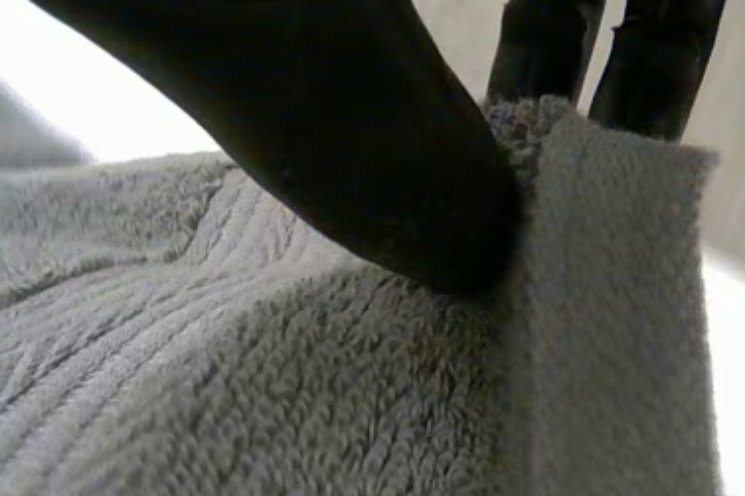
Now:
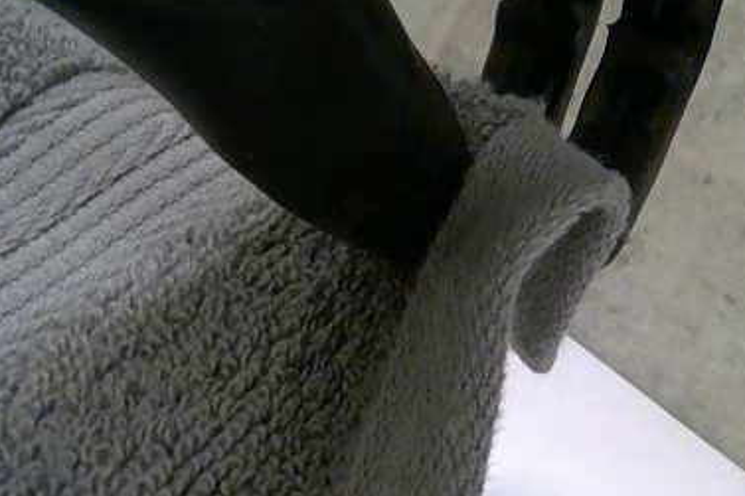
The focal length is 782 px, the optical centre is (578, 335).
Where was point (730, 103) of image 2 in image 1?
out of view
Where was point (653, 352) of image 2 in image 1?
out of view
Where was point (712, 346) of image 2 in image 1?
out of view
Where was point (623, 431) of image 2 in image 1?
out of view
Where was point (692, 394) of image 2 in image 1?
out of view
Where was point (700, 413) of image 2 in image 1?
out of view
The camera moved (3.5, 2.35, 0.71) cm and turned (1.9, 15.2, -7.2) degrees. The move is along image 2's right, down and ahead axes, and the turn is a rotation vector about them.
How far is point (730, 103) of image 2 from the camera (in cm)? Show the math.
In image 1: out of view, so can't triangulate
Depth ≈ 50.0 cm
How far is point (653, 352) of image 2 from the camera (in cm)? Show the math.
In image 1: out of view, so can't triangulate
Depth ≈ 52.7 cm
